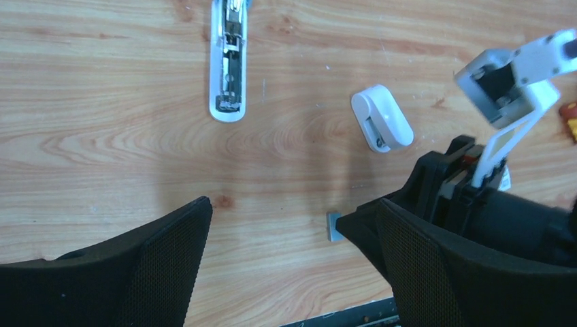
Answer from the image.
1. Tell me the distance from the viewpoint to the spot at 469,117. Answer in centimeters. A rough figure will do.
35 cm
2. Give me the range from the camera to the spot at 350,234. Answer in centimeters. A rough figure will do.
25 cm
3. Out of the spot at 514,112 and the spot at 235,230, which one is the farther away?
the spot at 235,230
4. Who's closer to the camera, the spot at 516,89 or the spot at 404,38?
the spot at 516,89
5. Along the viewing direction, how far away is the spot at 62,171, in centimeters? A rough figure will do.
21 cm
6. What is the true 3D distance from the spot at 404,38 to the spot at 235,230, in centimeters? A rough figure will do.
27 cm
